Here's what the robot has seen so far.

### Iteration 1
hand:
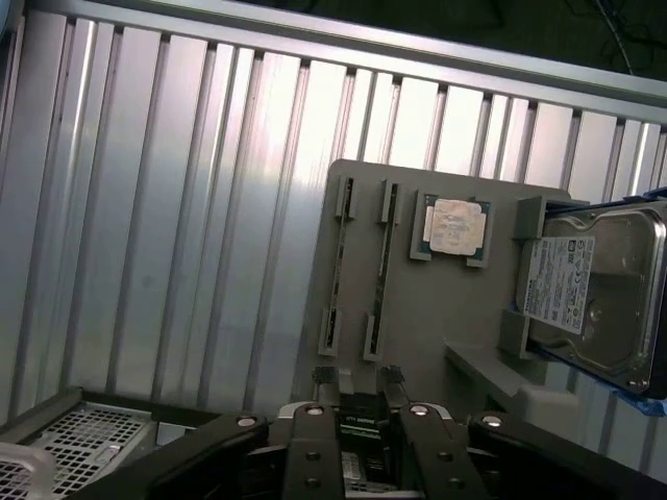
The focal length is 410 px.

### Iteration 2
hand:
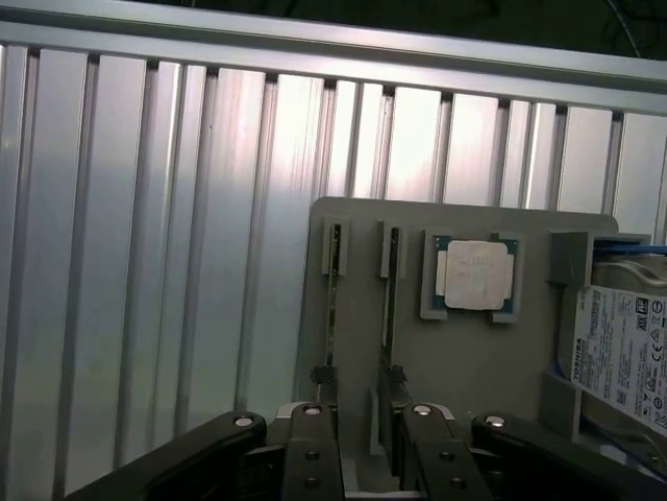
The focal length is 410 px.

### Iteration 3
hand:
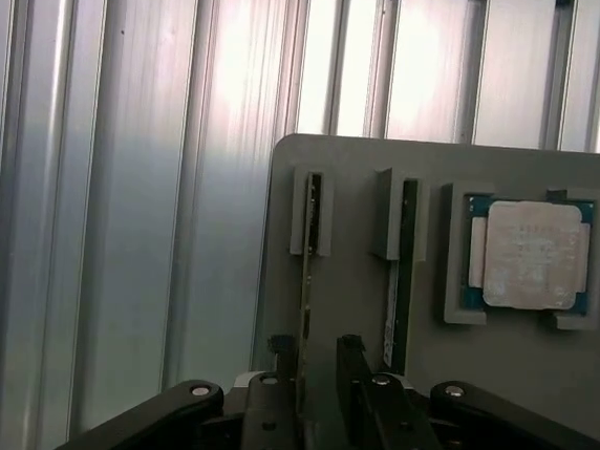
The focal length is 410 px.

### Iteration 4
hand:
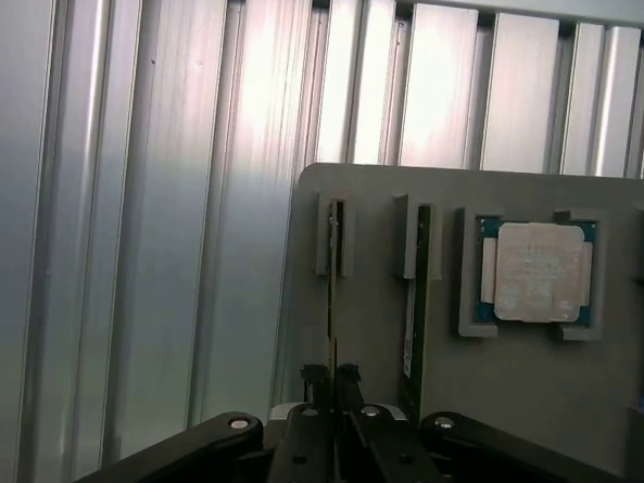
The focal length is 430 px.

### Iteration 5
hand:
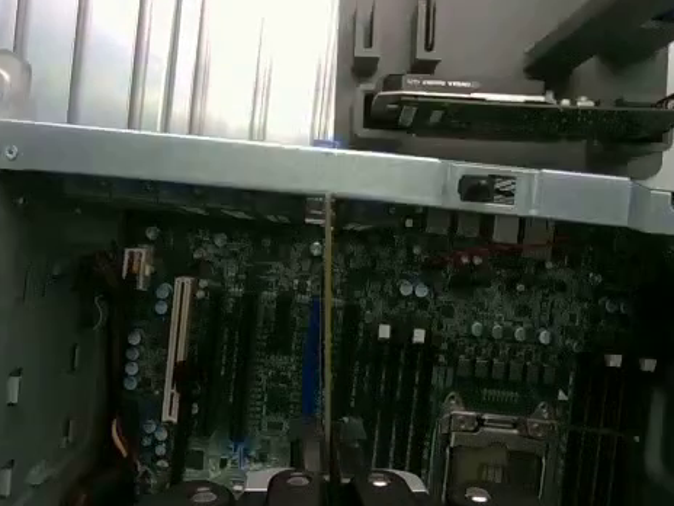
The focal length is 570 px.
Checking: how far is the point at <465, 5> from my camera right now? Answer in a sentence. Looking through the camera, the point at <465, 5> is about 14.2 inches away.
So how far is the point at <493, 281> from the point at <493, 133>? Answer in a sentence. The actual distance between the point at <493, 281> and the point at <493, 133> is close to 3.5 inches.
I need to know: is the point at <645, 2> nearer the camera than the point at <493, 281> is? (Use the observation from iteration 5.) yes
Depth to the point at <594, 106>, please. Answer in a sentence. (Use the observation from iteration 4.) Measured from the camera, the point at <594, 106> is 8.2 inches away.
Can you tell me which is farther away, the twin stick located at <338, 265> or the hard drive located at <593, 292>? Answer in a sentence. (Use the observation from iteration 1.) Of the twin stick located at <338, 265> and the hard drive located at <593, 292>, the camera is farther from the twin stick.
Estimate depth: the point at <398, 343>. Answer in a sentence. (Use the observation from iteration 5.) Relative to the camera, the point at <398, 343> sits at a depth of 13.9 inches.
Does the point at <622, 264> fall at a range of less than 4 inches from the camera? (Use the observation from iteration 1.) no
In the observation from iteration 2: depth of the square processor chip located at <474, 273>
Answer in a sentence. The depth of the square processor chip located at <474, 273> is 10.2 inches.
